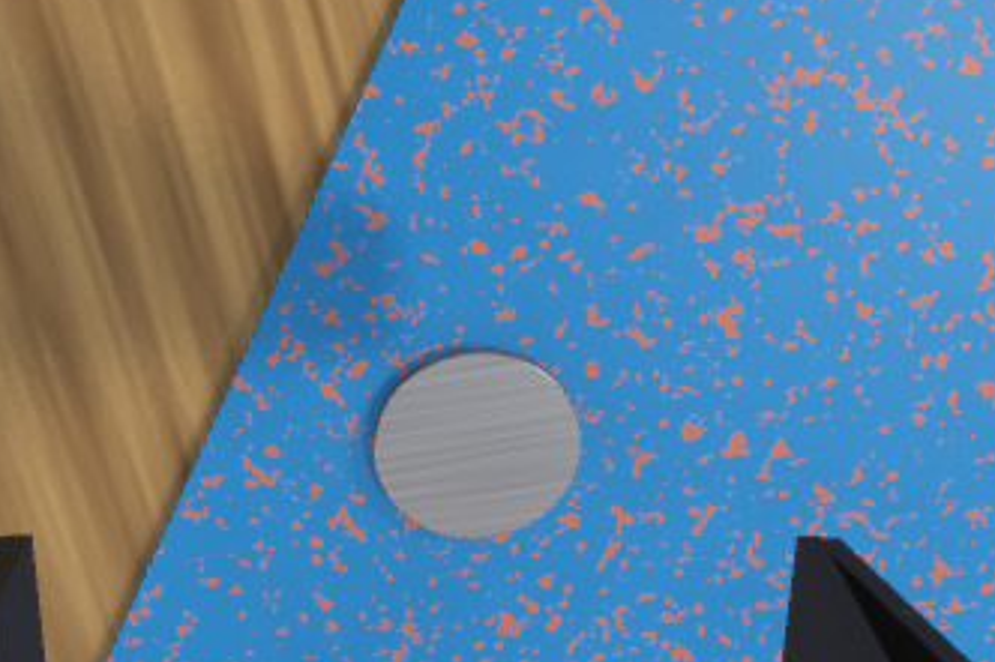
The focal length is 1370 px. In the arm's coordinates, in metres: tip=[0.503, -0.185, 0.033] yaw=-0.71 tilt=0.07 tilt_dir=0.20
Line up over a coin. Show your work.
Coin: at (478, 441)
Going straight down, the gripper lands at: (399, 341)
Error right in the image ~ 0.010 m
Error up in the image ~ -0.013 m
Image right, in the arm's axes = (cos(yaw), sin(yaw)) = (cos(-0.71), sin(-0.71)) = (0.758, -0.652)
Image up, in the arm's axes = (-sin(yaw), cos(yaw)) = (0.652, 0.758)
Move = error right * image right + error up * image up = 0.010 * (0.758, -0.652) + (-0.013) * (0.652, 0.758) = (-0.001, -0.016) m
New position = tip + move = (0.503, -0.185) + (-0.001, -0.016) = (0.502, -0.201) m
Distance to move = sqrt((-0.001)**2 + (-0.016)**2) = 0.016 m
Lined up to begin with (within 0.02 m)? 0.016 < 0.02, so yes
